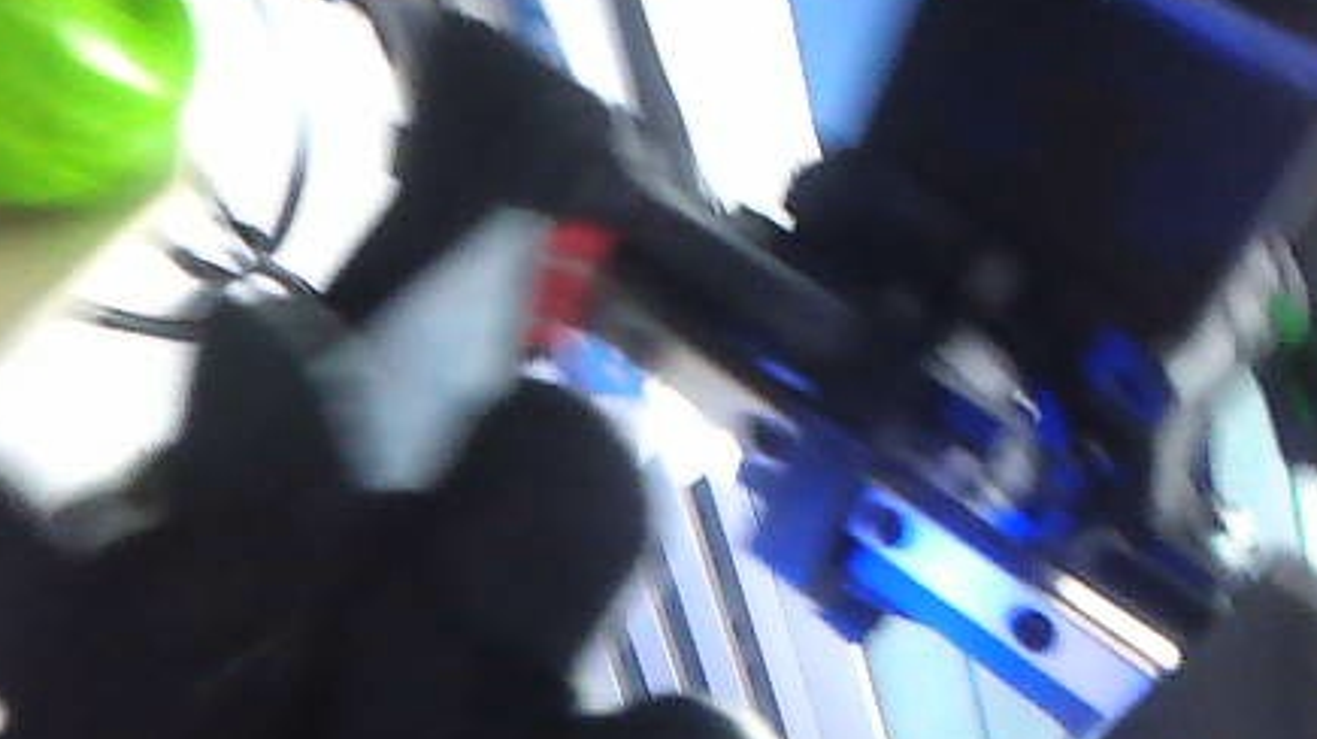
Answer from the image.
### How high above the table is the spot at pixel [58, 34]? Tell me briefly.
It's 2.7 in up.

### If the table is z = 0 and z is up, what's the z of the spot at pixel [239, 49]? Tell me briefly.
It's 0.0 in up.

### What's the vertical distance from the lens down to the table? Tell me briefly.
It's 10.4 in up.

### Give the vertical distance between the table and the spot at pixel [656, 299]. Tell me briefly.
Its height is 8.3 in.

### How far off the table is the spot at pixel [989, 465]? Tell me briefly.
It's 9.8 in up.

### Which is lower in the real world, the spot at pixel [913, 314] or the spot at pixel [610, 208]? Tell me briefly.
It's the spot at pixel [610, 208].

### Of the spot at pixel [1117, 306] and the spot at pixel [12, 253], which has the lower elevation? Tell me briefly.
The spot at pixel [12, 253] is lower.

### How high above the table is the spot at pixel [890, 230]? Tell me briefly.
Its height is 9.5 in.

